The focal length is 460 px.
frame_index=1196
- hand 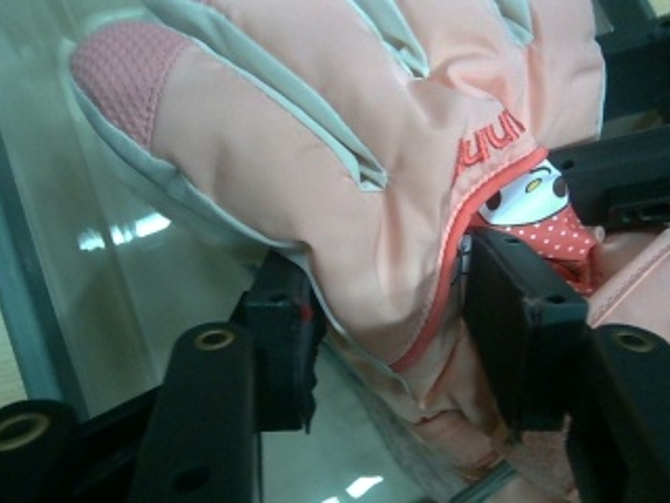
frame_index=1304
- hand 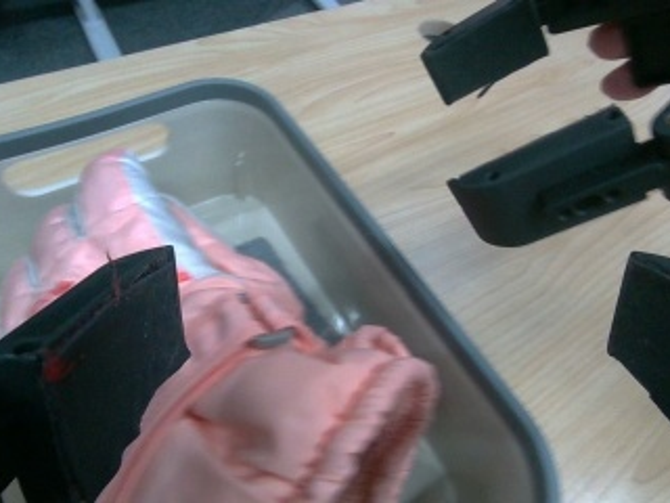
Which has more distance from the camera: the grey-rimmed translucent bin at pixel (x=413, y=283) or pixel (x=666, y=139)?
grey-rimmed translucent bin at pixel (x=413, y=283)
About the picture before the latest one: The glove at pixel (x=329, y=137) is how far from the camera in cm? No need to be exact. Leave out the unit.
8
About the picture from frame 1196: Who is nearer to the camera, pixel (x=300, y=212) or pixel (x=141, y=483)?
pixel (x=141, y=483)
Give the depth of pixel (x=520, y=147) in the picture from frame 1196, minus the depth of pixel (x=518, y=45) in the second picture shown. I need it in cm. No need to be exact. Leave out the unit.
-7
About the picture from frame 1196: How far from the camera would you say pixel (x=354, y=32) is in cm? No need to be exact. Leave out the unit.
8
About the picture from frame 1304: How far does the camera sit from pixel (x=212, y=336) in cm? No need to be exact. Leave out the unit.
14
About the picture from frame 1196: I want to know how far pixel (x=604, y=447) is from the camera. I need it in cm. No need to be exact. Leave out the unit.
6
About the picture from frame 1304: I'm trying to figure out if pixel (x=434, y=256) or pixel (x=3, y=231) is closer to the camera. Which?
pixel (x=3, y=231)
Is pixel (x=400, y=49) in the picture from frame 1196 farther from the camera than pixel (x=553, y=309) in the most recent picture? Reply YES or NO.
NO
